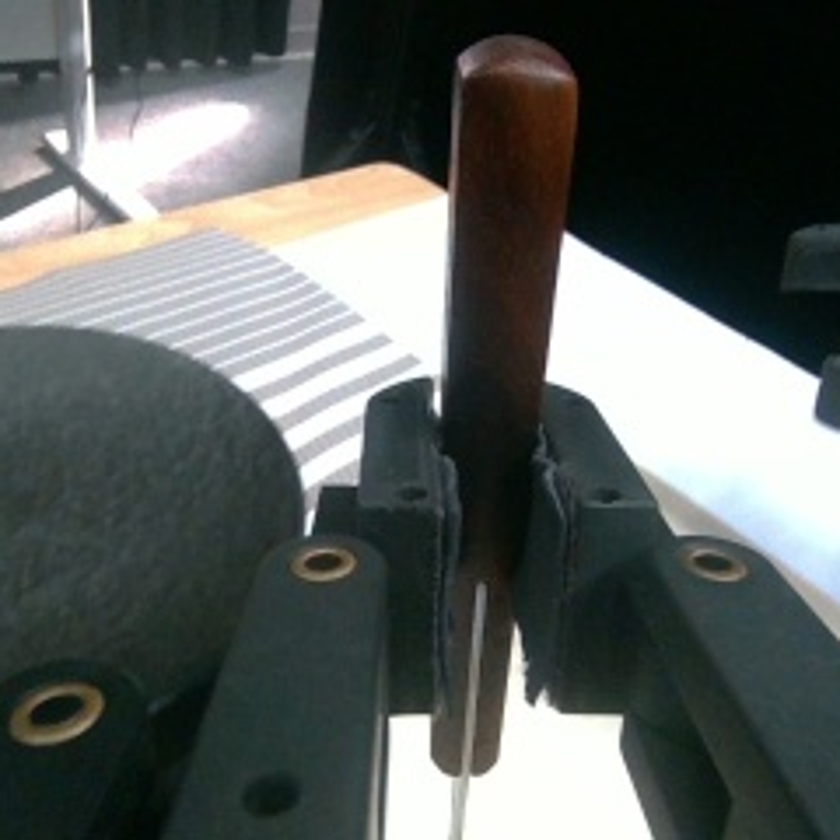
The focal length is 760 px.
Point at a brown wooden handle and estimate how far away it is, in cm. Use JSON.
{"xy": [512, 82], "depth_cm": 7.3}
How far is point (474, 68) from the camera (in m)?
0.074
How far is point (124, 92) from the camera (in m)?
2.177
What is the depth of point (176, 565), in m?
0.289
